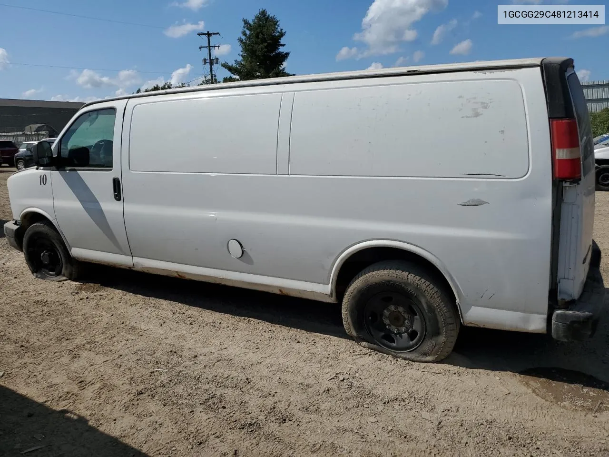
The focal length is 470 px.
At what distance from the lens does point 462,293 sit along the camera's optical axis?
10.6 ft

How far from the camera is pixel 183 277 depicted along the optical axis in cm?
456

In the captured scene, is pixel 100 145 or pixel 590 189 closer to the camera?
pixel 590 189

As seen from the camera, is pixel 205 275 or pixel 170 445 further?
pixel 205 275

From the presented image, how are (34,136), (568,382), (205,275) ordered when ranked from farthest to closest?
(34,136), (205,275), (568,382)

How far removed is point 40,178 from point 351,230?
3861mm

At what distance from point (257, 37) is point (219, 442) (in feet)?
118

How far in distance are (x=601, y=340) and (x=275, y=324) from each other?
2.76 metres

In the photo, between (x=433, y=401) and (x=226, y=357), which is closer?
(x=433, y=401)

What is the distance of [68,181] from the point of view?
5055 millimetres

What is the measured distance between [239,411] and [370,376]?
3.21ft

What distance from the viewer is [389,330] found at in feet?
12.0

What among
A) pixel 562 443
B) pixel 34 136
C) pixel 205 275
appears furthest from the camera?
pixel 34 136

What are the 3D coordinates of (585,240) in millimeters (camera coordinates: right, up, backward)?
(1869, -78, -3104)

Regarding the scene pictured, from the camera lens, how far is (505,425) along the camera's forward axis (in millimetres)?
2811

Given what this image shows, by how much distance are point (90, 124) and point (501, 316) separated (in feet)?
14.4

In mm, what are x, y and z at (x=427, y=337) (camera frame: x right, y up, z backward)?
(912, -803, -3445)

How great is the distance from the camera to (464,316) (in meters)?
3.27

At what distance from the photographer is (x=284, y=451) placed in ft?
8.65

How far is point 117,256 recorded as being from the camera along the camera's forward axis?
492cm

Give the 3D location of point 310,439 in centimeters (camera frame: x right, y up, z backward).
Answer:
(4, -123, -273)

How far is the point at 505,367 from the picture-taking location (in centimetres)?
349

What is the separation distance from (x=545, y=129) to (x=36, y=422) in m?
3.66
